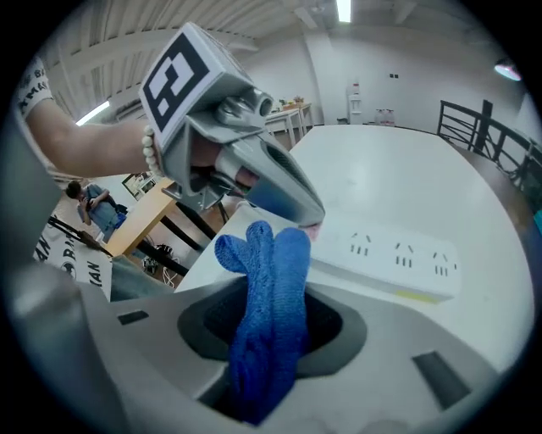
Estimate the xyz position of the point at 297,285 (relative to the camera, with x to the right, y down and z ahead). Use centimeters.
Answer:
(1.6, 4.3, 7.3)

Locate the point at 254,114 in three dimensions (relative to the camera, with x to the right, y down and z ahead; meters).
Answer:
(-0.015, -0.084, 0.090)

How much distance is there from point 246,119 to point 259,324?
142mm

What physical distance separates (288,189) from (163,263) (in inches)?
47.08

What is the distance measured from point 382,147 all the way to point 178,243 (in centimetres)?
221.8

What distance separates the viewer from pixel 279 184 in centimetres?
9.0

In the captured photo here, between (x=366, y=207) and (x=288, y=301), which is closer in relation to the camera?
(x=288, y=301)

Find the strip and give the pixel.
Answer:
(397, 262)

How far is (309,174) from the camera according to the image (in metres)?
0.255

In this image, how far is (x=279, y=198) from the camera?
0.098 metres

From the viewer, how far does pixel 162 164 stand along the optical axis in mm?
73

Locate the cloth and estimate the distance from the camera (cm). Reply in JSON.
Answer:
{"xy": [268, 305], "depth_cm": 6.7}

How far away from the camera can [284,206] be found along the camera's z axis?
0.337ft

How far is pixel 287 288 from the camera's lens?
0.071 m

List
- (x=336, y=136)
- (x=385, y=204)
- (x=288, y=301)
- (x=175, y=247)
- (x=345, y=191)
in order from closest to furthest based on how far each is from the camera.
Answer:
(x=288, y=301)
(x=385, y=204)
(x=345, y=191)
(x=336, y=136)
(x=175, y=247)

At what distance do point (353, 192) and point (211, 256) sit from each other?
0.254m

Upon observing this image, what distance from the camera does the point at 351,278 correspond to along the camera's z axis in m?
0.107

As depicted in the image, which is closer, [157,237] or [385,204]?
[385,204]

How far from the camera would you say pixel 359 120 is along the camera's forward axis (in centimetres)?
228.4
